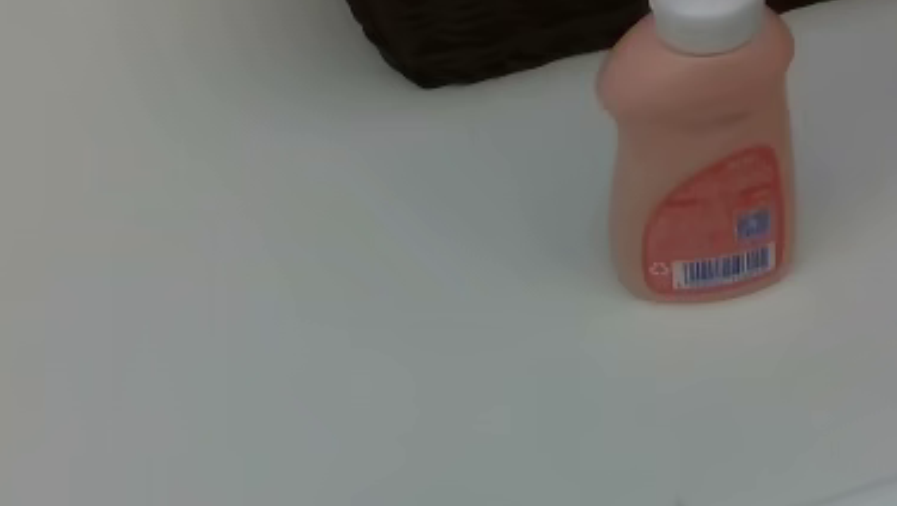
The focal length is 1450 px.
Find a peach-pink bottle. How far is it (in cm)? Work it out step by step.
Pixel: (690, 82)
Opposite edges: (611, 115), (788, 115)
Apparent span = 788 − 611 = 177 px
Actual span ≈ 4.9 cm
Distance = focal length × actual span / apparent span = 1450 × 4.9 / 177 = 40.1 cm
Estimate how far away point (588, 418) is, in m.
0.425
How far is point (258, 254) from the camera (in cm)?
47.5
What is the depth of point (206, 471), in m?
0.428
